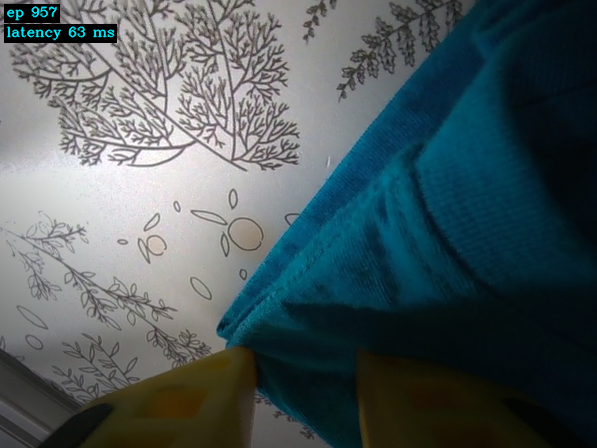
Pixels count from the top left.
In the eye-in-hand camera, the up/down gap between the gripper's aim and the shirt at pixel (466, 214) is 5cm up.
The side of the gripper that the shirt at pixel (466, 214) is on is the right.
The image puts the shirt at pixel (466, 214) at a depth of 6cm.
